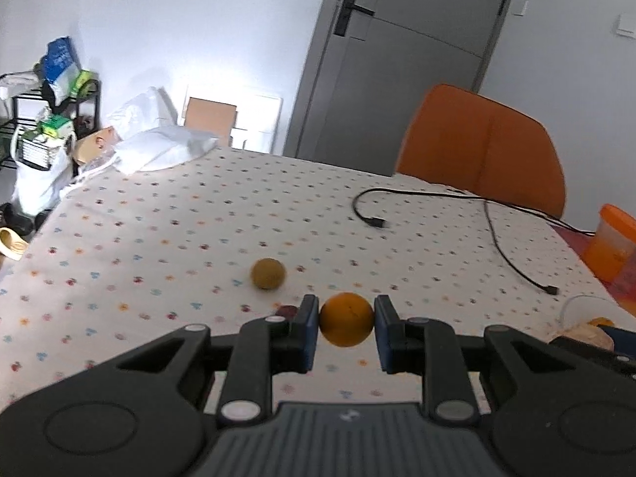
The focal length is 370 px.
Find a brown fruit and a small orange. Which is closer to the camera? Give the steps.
Brown fruit: at (268, 273), depth ≈ 28.6 cm
Small orange: at (347, 320), depth ≈ 13.1 cm
Depths: 13.1 < 28.6
Answer: small orange
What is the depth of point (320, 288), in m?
0.32
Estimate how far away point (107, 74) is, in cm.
141.4
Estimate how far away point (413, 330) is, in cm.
10.4
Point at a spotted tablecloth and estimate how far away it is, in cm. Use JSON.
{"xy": [157, 233], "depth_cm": 30.7}
